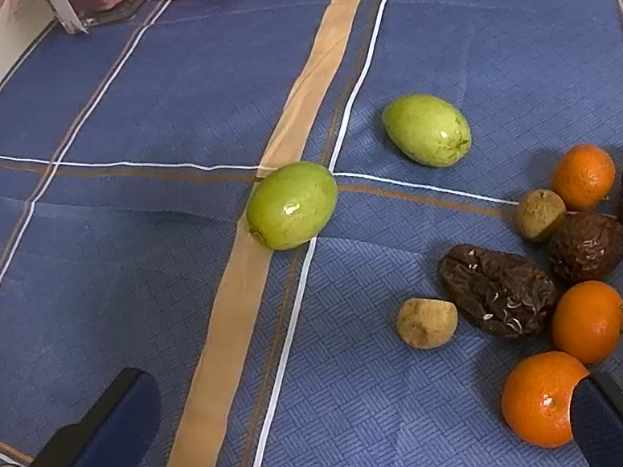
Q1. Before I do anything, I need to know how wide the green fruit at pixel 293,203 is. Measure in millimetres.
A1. Approximately 50 millimetres.

